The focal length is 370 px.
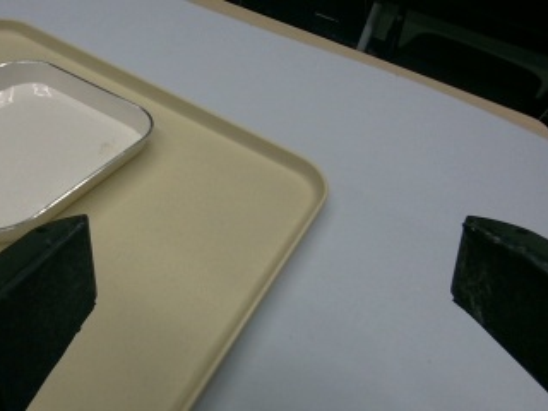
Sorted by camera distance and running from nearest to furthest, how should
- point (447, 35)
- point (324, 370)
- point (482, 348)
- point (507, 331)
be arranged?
point (507, 331)
point (324, 370)
point (482, 348)
point (447, 35)

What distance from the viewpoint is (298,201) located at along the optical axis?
0.27 metres

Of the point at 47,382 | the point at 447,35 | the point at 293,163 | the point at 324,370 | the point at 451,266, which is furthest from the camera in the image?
the point at 447,35

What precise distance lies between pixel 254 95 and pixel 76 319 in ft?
1.05

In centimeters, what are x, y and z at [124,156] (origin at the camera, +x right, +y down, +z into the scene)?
(-10.5, -3.4, 25.2)

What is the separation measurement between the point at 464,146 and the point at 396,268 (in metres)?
0.19

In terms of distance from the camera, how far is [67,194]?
21.9 centimetres

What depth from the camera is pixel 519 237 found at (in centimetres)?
8.2

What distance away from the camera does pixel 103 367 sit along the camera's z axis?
6.66 inches

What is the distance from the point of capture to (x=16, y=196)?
0.22 metres

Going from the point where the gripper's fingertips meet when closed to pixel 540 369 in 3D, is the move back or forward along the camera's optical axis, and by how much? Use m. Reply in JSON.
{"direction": "back", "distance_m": 0.039}

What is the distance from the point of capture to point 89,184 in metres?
0.23

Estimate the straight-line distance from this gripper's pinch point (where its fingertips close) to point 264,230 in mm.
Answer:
136

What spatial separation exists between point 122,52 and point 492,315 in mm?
403

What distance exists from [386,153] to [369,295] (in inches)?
6.16

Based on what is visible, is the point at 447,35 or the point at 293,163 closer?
the point at 293,163

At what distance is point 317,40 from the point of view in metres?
0.55

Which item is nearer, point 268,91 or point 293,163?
point 293,163

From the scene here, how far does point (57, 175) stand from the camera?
24.2 centimetres

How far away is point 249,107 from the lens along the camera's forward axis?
35.3cm

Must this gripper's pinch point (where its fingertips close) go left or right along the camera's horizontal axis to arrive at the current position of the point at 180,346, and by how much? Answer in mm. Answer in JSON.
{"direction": "left", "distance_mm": 46}

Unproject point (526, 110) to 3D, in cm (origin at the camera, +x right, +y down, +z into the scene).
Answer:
(65.5, -24.8, 102.6)

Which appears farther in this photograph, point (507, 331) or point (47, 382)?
point (47, 382)

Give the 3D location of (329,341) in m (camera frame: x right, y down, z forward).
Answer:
(0.030, 0.074, 0.207)

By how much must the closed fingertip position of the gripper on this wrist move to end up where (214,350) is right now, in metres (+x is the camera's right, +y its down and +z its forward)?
(-0.029, 0.067, 0.074)

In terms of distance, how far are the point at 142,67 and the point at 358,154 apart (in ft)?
0.75

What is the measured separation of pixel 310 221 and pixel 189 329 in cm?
10.3
